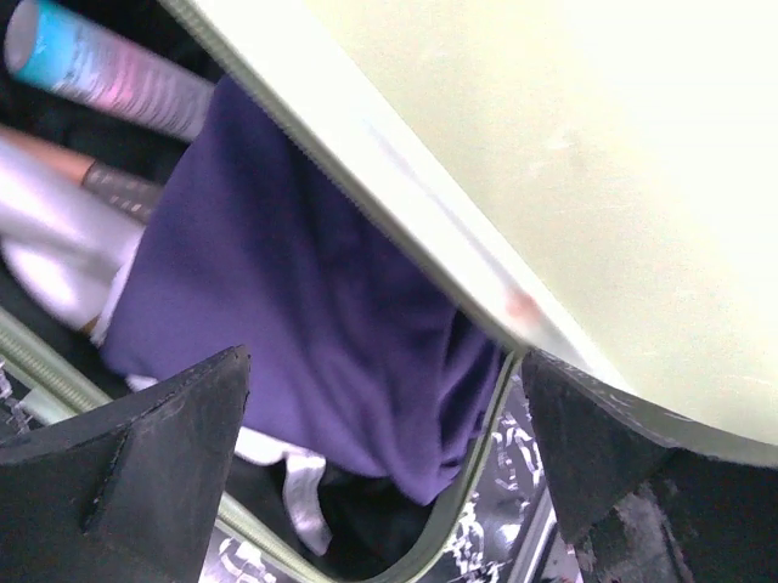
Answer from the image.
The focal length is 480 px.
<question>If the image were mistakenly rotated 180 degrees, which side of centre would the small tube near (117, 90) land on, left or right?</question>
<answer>right</answer>
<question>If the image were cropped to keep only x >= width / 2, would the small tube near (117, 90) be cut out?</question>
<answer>yes</answer>
